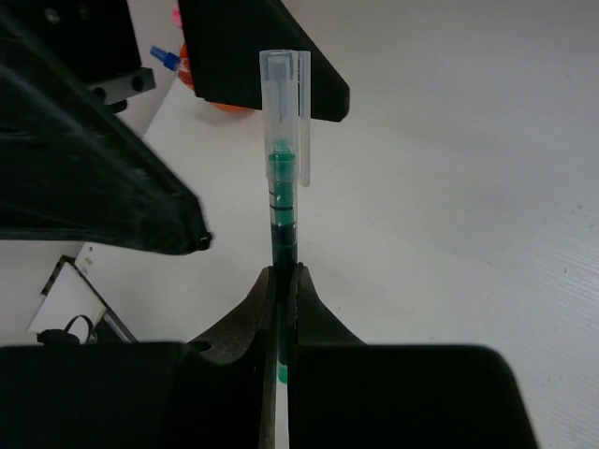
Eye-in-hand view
The dark green pen located at (283, 187) — depth, in inches? Round it.
Answer:
5 inches
Could you estimate how far point (437, 204) is from the camera, in inches? Round it.
Answer:
16 inches
Quick one: depth of point (328, 219), in inches? Round it.
Answer:
18 inches
